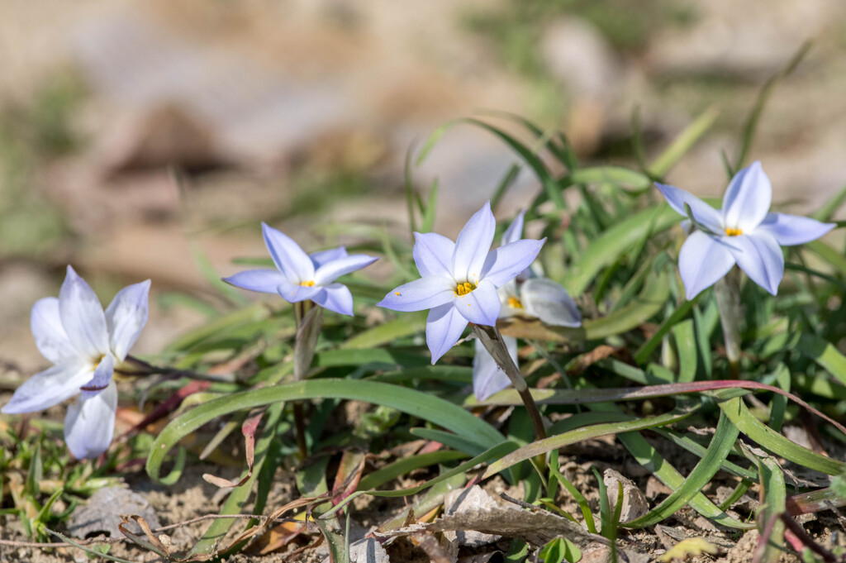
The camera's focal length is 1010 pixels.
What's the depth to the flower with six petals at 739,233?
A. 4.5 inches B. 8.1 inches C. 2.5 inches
B
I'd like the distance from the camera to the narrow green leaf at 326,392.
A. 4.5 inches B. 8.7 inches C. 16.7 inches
B
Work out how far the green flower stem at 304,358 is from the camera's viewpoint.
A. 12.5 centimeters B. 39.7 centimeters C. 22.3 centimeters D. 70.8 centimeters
C
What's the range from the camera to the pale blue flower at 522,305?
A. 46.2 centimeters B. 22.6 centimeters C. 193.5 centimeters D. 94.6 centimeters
B
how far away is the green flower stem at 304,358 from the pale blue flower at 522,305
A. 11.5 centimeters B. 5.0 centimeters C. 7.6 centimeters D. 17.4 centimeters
B
